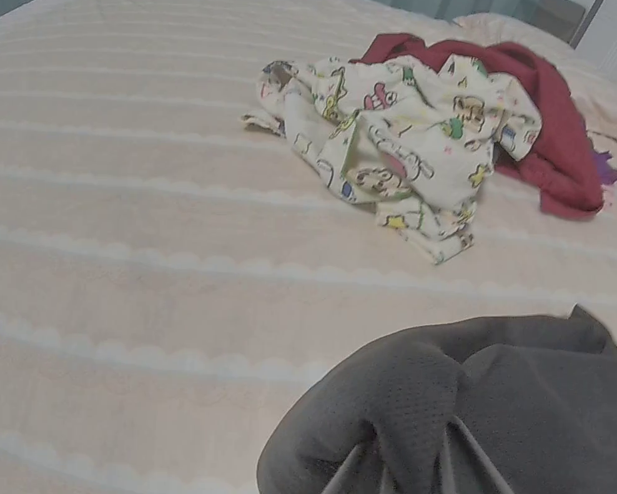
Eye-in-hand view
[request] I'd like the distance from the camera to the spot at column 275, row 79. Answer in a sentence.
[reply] The camera's distance to the spot at column 275, row 79 comes out to 37.0 cm.
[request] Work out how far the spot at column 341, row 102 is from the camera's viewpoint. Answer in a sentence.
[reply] From the viewpoint of this photo, the spot at column 341, row 102 is 34.3 cm away.
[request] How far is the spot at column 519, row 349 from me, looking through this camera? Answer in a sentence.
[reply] In this image, the depth of the spot at column 519, row 349 is roughly 17.4 cm.
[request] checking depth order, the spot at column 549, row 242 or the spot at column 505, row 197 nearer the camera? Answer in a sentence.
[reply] Between the spot at column 549, row 242 and the spot at column 505, row 197, the one closer to the camera is the spot at column 549, row 242.
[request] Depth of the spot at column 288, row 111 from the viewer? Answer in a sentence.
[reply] The camera's distance to the spot at column 288, row 111 comes out to 33.8 cm.
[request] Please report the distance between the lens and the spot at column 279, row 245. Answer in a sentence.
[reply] The spot at column 279, row 245 lies at roughly 27.2 cm from the camera.
